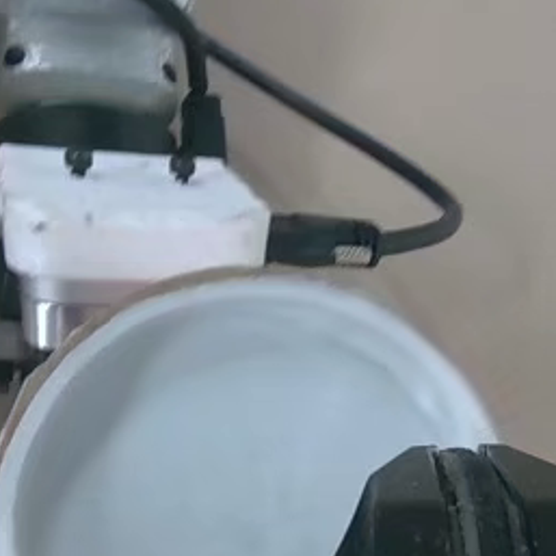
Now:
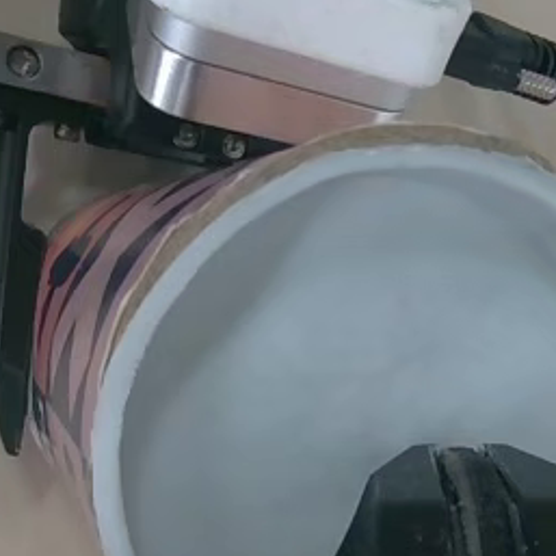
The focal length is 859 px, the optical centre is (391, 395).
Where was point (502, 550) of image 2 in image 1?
on the gripper
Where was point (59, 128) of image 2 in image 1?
out of view
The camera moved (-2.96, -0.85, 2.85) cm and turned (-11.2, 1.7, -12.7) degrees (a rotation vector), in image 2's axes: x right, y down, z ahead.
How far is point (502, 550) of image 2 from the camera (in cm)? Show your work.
Same point in image 1: it moves with the camera, so can't triangulate
Depth by eye ≈ 7.0 cm
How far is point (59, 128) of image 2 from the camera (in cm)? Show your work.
Same point in image 1: out of view, so can't triangulate
Depth by eye ≈ 16.0 cm
